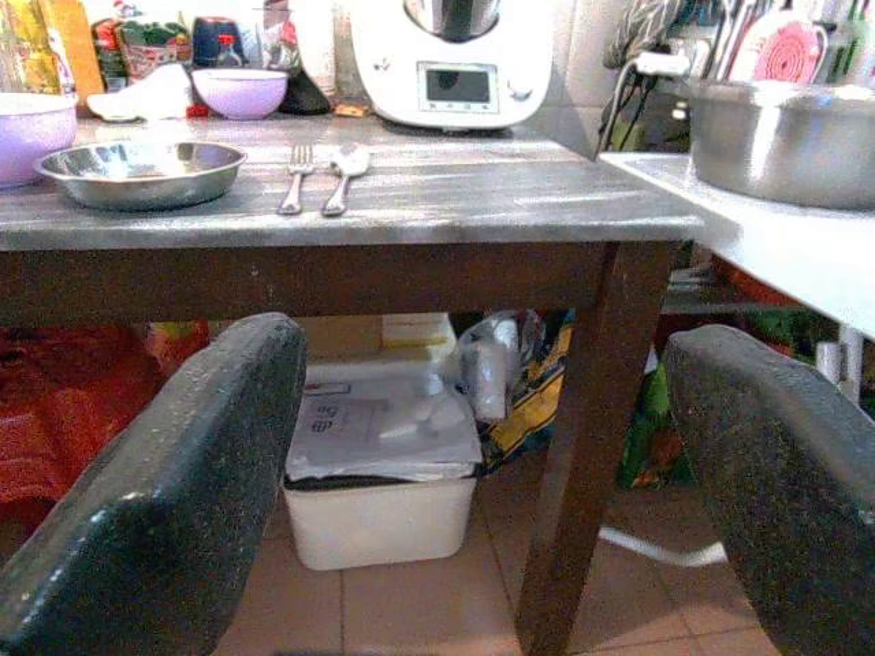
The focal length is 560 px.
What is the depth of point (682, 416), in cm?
9.6
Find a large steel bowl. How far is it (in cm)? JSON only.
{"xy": [183, 185], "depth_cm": 42.8}
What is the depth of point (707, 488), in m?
0.088
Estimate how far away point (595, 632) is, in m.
0.906
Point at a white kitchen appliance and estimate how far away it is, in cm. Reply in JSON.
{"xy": [429, 81], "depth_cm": 79.9}
